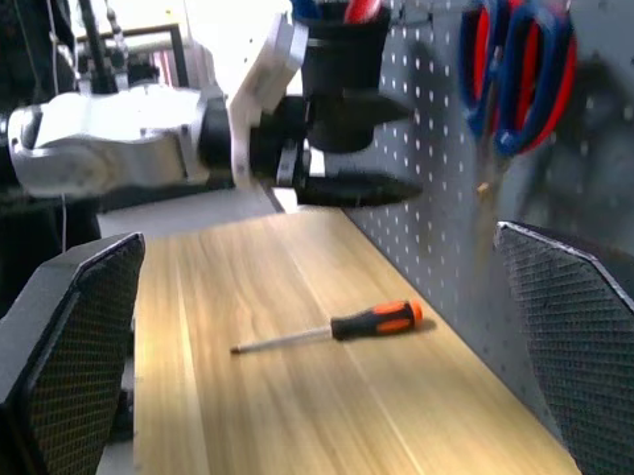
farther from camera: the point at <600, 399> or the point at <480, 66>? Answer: point at <480, 66>
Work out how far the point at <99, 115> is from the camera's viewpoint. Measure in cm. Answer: 34.3
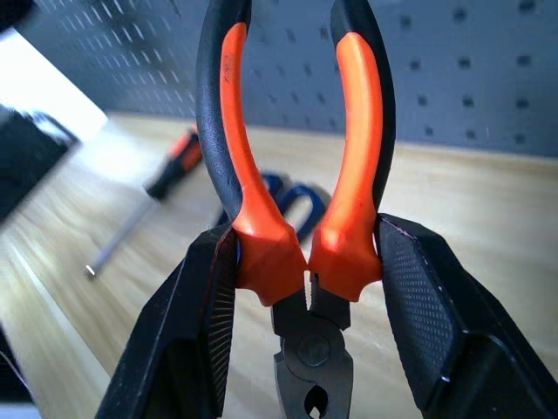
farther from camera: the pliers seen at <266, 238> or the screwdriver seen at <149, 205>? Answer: screwdriver
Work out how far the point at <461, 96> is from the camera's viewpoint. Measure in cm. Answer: 18.7
